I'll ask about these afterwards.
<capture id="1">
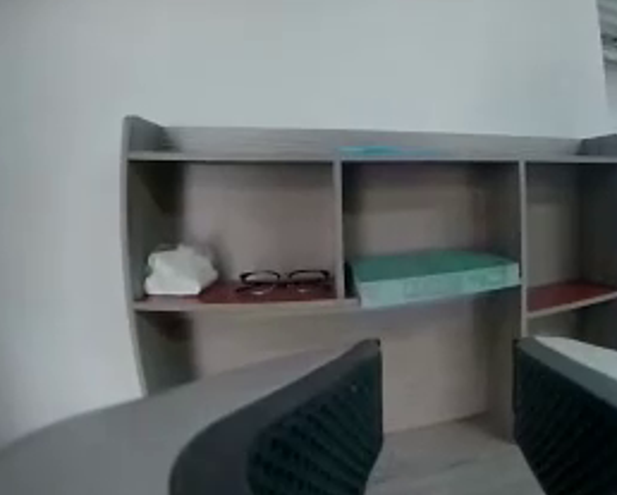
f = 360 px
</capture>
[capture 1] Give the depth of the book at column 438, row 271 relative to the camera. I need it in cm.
51.0 cm
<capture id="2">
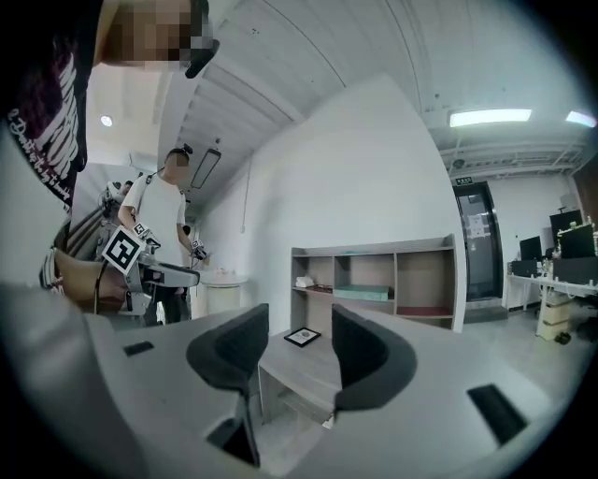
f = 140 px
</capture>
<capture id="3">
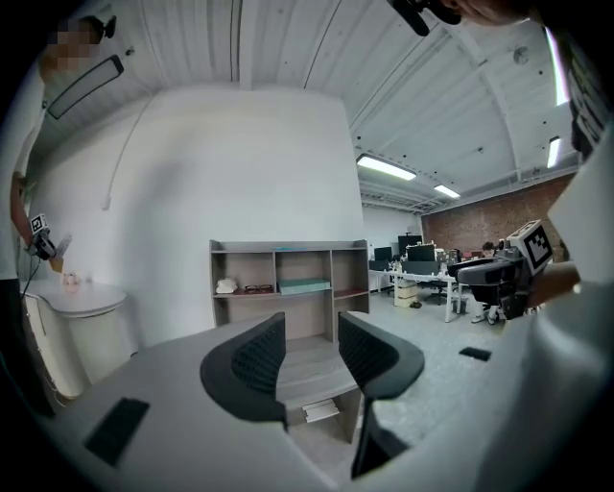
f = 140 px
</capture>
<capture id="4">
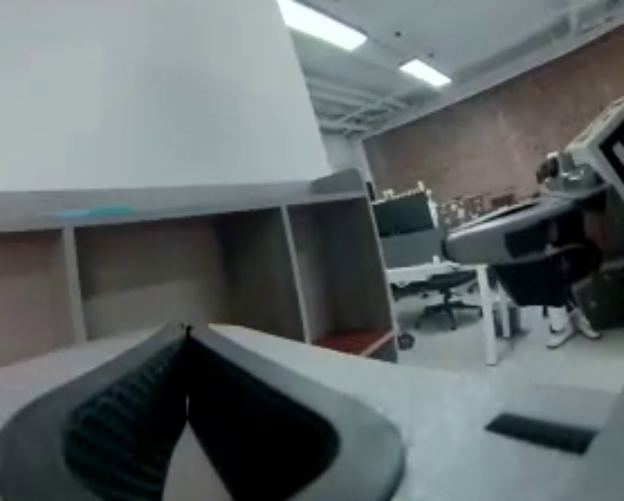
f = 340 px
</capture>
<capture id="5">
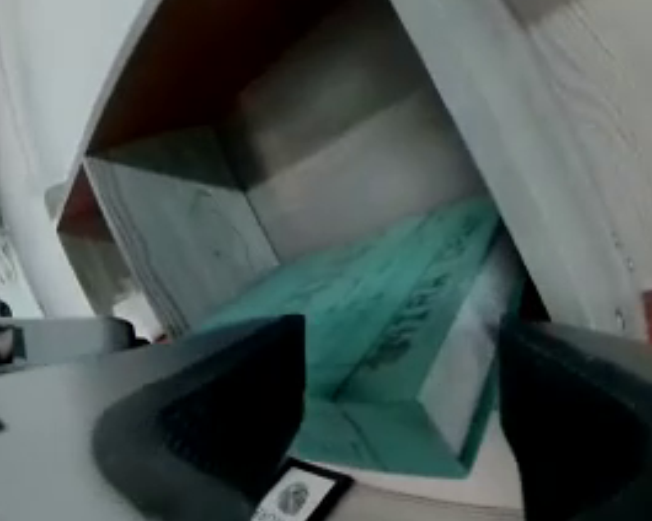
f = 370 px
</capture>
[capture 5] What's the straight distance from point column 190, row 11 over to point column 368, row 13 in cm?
11.9 cm
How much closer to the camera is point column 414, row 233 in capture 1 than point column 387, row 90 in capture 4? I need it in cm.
416.6 cm
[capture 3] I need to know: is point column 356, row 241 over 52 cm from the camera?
yes
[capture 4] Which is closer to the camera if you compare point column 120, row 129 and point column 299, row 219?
point column 120, row 129
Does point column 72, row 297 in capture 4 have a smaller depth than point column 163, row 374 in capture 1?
yes
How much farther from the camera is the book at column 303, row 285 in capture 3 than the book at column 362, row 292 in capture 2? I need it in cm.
10.6 cm
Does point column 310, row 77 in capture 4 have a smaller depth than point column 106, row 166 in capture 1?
no
